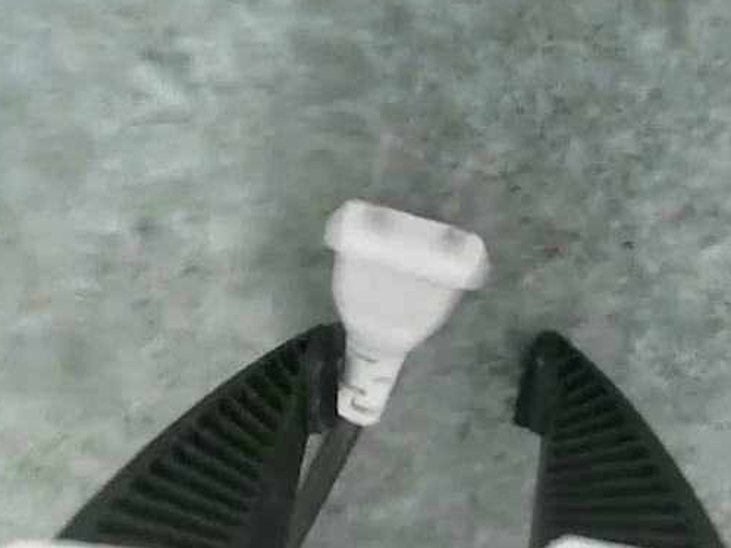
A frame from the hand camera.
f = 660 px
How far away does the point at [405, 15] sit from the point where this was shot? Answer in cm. 11 cm
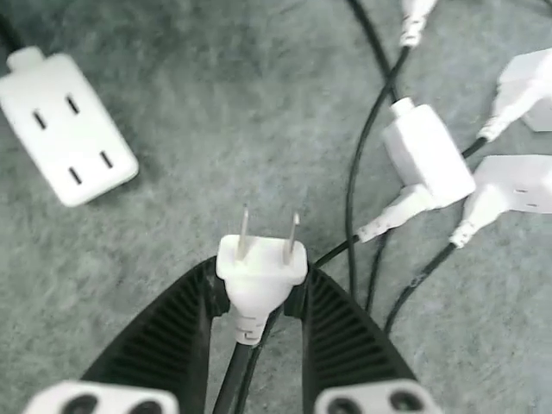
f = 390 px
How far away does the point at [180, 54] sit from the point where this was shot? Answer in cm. 17 cm
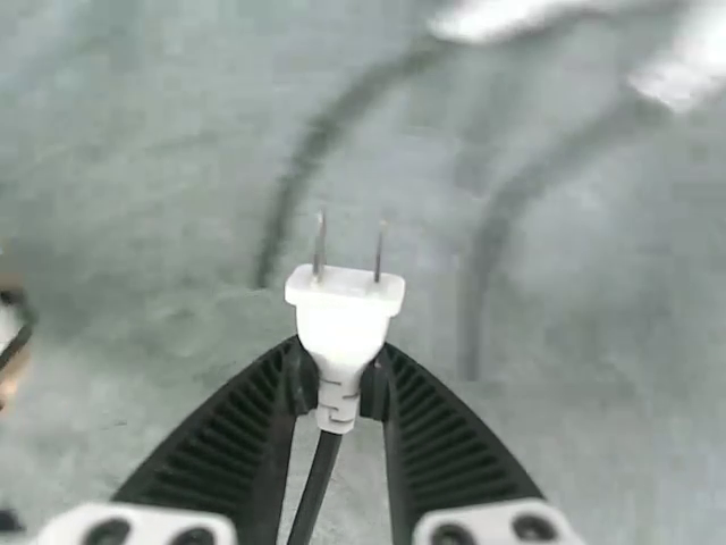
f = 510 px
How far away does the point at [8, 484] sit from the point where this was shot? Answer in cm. 28 cm
